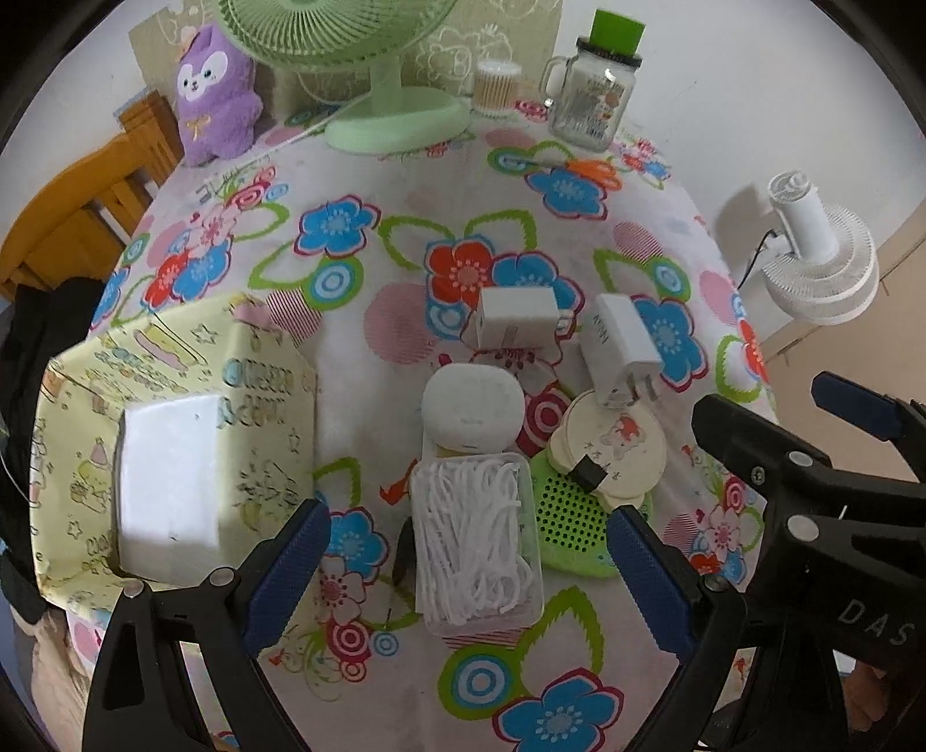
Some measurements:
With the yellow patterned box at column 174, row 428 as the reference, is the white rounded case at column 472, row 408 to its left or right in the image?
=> Right
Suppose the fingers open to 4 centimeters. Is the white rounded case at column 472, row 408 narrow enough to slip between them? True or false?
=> False
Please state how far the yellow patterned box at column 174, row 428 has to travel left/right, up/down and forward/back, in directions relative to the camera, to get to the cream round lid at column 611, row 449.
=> 29.7 centimeters to the right, 0.9 centimeters down, 0.8 centimeters forward
